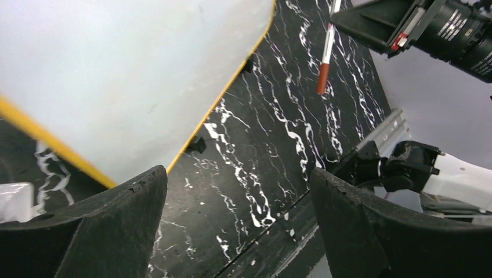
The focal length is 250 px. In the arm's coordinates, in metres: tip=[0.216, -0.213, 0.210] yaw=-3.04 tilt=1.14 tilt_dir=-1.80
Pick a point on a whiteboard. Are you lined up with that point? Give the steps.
Whiteboard: at (120, 66)
Where the gripper would land if lowered straight down: (148, 176)
Error right in the picture ≈ -0.063 m
Error up in the picture ≈ 0.067 m
Picture right, in the arm's axes = (cos(yaw), sin(yaw)) = (cos(-3.04), sin(-3.04)) = (-0.995, -0.101)
Picture up, in the arm's axes = (-sin(yaw), cos(yaw)) = (0.101, -0.995)
Move = error right * picture right + error up * picture up = -0.063 * (-0.995, -0.101) + 0.067 * (0.101, -0.995) = (0.069, -0.060) m
Target = tip + move = (0.216, -0.213) + (0.069, -0.060) = (0.285, -0.273) m
Length of the move = sqrt(0.069^2 + (-0.060)^2) = 0.091 m
Lined up (within 0.02 m)? 0.091 >= 0.02, so no
